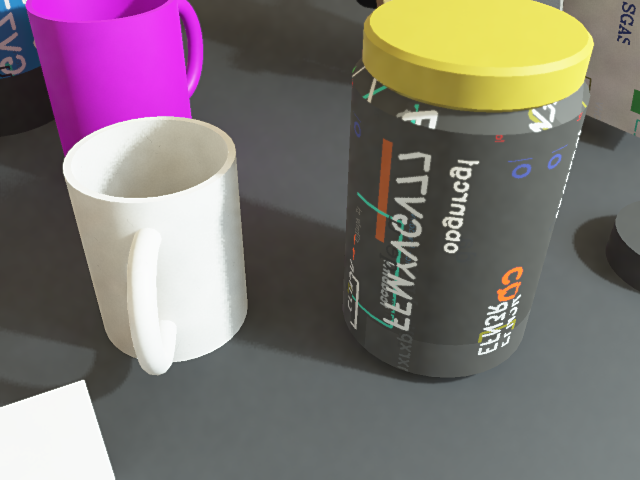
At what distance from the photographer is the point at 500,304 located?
0.840ft

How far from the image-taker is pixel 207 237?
260 millimetres

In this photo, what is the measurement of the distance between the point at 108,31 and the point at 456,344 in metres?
0.229

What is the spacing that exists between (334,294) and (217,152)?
92 millimetres

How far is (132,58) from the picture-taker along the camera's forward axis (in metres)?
0.347

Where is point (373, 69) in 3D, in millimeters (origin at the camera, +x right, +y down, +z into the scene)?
(18, -57, 223)

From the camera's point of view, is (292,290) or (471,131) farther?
(292,290)

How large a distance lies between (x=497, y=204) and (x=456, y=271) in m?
0.031

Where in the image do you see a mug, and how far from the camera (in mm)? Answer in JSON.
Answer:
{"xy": [165, 224], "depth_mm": 246}

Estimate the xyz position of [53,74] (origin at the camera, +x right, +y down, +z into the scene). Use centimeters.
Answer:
(-14.3, -8.9, 35.5)

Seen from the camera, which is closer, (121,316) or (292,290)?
(121,316)

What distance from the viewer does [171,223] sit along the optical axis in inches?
9.71

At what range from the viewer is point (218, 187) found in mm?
253

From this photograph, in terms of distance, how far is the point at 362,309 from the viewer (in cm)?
27.9

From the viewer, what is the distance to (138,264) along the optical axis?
229 millimetres

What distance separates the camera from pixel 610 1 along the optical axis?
380 millimetres

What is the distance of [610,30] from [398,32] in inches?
9.09
